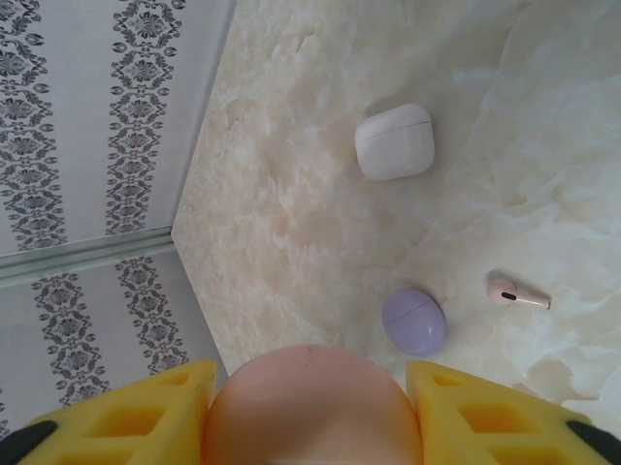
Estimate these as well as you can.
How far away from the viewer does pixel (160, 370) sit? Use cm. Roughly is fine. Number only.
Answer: 67
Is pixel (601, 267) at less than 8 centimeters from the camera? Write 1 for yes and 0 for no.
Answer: 0
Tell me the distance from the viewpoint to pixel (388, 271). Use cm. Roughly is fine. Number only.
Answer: 30
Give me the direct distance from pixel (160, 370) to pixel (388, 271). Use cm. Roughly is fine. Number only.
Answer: 54
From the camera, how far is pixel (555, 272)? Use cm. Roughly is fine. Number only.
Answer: 20
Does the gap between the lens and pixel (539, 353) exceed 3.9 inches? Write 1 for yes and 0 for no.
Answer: 1
